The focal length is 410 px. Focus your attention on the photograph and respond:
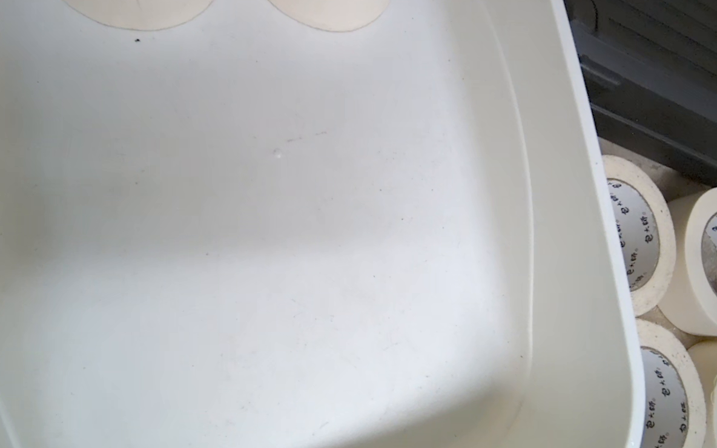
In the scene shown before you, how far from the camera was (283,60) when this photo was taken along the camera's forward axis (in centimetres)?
29.0

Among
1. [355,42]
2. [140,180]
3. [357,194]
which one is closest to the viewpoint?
[140,180]

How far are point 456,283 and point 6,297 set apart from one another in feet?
0.848

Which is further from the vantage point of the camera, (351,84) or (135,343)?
(351,84)

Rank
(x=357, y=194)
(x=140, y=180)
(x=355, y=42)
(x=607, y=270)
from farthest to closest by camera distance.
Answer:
(x=355, y=42), (x=357, y=194), (x=140, y=180), (x=607, y=270)

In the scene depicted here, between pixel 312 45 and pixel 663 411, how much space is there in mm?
368

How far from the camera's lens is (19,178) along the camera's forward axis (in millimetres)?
227

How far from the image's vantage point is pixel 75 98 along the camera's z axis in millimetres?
248

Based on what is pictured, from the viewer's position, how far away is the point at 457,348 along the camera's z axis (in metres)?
0.278

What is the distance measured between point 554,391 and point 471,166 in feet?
0.515

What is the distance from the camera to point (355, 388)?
254 millimetres

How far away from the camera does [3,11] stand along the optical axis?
0.798ft

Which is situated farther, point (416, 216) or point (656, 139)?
point (656, 139)

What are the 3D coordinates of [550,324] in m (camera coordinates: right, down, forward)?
(0.125, 0.062, 0.258)

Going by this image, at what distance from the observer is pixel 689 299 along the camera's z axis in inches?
12.33

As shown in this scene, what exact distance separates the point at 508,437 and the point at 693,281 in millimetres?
196

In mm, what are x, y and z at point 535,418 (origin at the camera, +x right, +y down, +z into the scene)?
(114, 118, 250)

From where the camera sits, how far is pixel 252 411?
23.5 centimetres

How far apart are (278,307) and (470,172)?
167mm

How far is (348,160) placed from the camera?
28.6 cm

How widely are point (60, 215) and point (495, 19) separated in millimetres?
292

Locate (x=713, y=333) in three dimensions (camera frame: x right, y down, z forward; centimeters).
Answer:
(29.3, 8.5, 32.2)

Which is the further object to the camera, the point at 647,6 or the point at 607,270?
the point at 647,6
